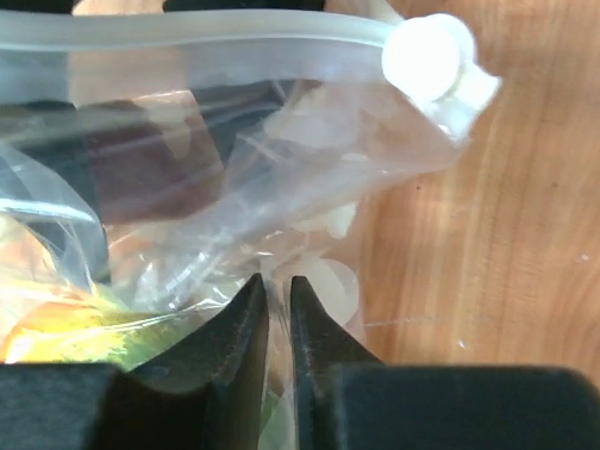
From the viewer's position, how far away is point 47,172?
9.8 centimetres

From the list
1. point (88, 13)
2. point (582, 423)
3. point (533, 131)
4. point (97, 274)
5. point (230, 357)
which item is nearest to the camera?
point (582, 423)

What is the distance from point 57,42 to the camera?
7.5 cm

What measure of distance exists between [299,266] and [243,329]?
0.068 meters

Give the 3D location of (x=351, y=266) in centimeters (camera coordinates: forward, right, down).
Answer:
(17.9, 2.0, 1.6)

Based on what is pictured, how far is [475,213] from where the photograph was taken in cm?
16.3

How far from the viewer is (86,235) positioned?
11.7cm

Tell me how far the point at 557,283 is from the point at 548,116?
57 millimetres

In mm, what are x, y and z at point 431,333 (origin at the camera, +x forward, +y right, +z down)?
(167, 47, 39)

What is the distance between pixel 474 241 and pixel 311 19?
4.03 inches

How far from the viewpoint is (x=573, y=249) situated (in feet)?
0.497

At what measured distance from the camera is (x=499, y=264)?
0.524ft

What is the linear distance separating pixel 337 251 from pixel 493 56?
0.090m

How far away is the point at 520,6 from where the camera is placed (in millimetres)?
160

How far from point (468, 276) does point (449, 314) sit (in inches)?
0.60

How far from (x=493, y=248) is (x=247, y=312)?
94mm

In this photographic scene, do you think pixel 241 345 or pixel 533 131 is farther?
pixel 533 131

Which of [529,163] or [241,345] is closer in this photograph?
[241,345]

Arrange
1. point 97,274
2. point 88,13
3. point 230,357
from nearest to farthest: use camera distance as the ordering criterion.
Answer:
point 230,357 < point 97,274 < point 88,13

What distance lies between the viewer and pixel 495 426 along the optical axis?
0.101 feet

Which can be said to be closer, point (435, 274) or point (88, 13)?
point (435, 274)

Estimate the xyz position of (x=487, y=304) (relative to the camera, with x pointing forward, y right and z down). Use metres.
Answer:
(0.161, 0.065, 0.028)

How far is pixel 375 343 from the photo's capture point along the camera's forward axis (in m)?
0.174
